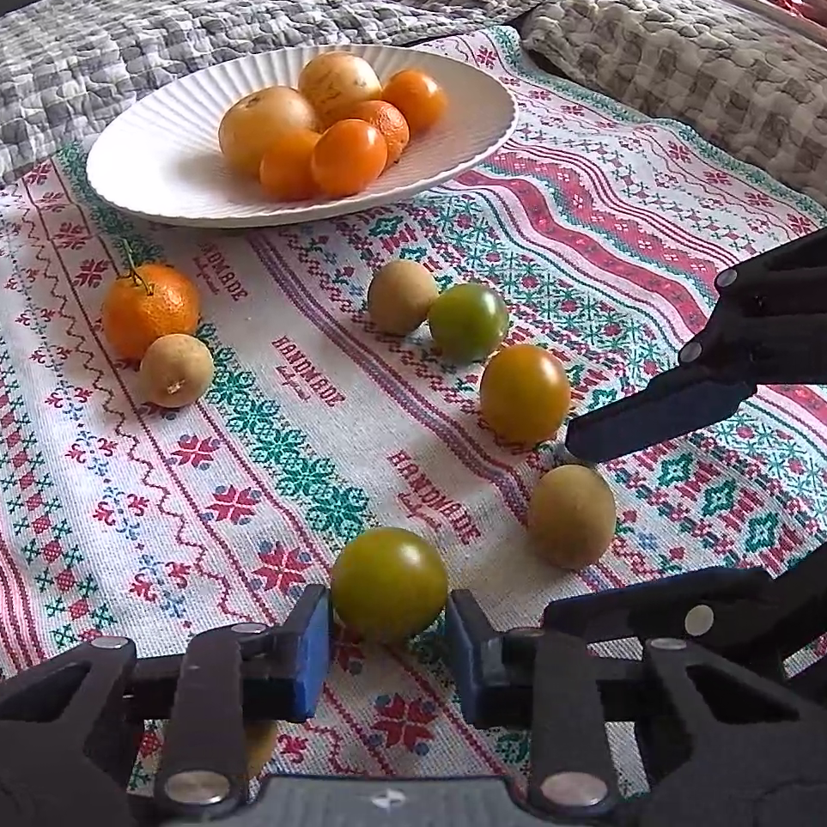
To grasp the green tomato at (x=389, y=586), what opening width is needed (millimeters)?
28 mm
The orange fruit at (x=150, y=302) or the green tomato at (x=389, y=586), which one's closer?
the green tomato
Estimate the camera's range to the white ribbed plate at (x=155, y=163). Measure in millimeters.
285 mm
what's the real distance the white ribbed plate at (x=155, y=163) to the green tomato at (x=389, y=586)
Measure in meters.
0.253 m
